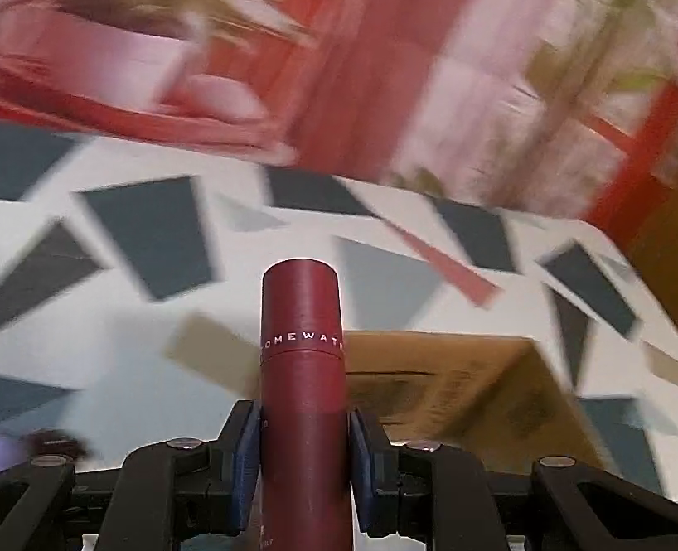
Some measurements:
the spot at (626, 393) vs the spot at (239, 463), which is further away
spot at (626, 393)
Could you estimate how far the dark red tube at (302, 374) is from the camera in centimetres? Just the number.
14
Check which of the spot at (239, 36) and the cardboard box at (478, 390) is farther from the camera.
spot at (239, 36)
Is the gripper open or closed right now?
The gripper is closed around a dark red tube.
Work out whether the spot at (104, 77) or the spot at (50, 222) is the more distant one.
spot at (104, 77)
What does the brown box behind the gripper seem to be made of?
Cardboard
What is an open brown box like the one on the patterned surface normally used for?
Storing or shipping things
